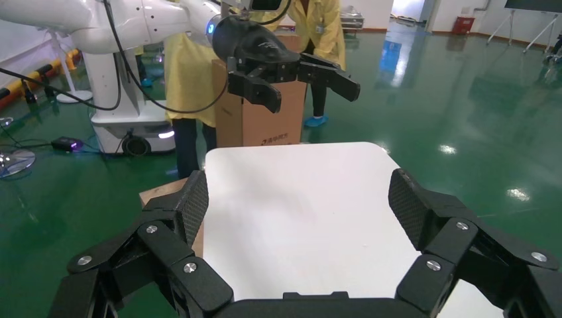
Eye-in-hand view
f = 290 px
Tell me if the spot at 510,134 is beyond 3.6 m from the camera.
Answer:
nope
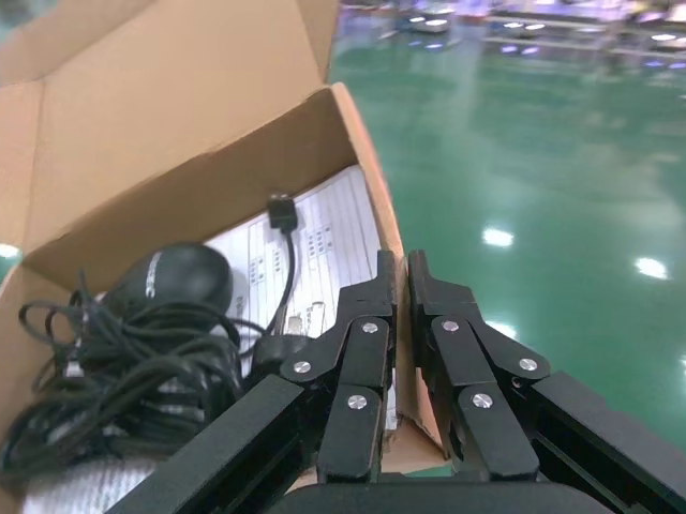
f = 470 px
Tell me if the spot at 475,431 is beyond 0.04 m from the camera.
Answer:
yep
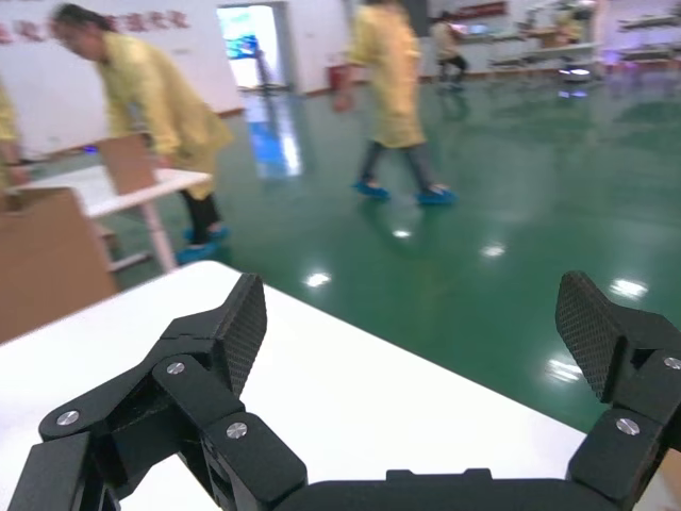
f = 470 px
Tell me if the spot at 94,489 is beyond 0.2 m from the camera.
Answer:
nope
